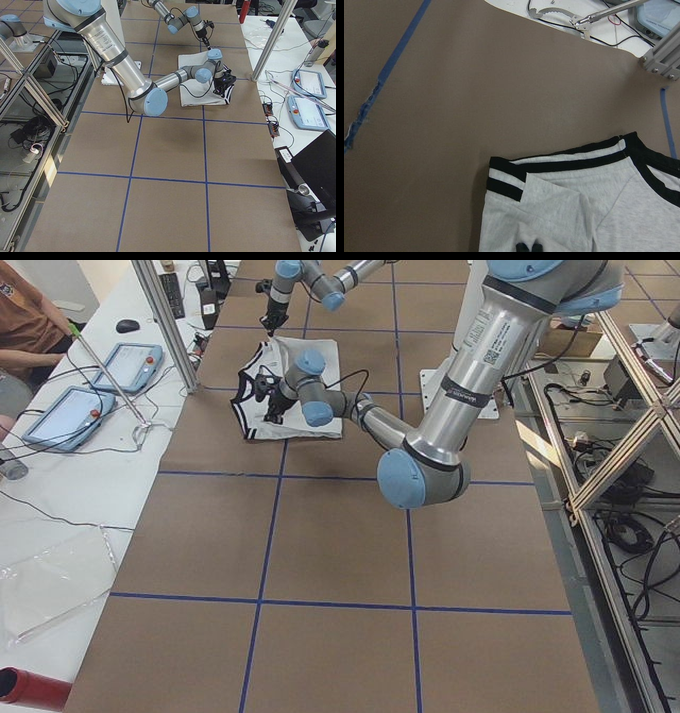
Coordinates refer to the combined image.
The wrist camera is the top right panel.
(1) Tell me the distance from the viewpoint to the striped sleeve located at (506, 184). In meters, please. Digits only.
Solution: 0.264
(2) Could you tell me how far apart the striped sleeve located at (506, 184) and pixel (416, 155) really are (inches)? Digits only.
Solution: 4.0
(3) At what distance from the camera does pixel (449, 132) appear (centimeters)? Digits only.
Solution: 28.0
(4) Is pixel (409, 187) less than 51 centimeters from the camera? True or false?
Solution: True
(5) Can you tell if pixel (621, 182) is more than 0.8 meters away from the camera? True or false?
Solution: False
